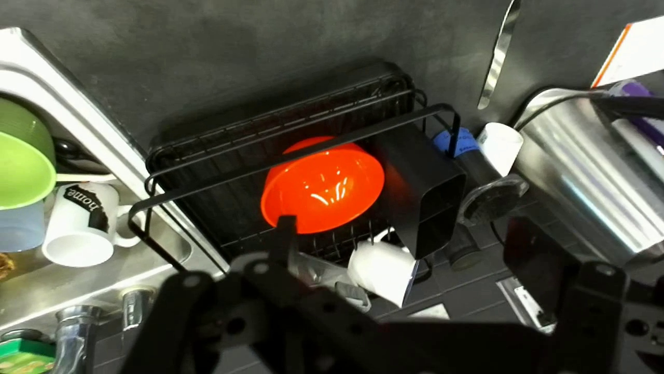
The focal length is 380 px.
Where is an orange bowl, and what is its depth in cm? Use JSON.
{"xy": [324, 189], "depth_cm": 46.2}
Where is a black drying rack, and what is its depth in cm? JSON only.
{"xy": [207, 208], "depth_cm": 47.1}
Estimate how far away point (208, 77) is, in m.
0.372
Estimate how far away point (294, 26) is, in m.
0.359
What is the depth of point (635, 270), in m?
0.507
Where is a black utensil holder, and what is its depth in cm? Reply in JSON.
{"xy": [415, 182], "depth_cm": 36.4}
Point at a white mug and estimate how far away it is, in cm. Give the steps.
Position in the image: (384, 270)
Endpoints: (357, 248), (413, 277)
Apparent span = sqrt((413 - 357)^2 + (277 - 248)^2) = 63 px
True span: about 9.6 cm
Depth = focal length * true span / apparent span = 380 * 9.6 / 63 = 57.9 cm
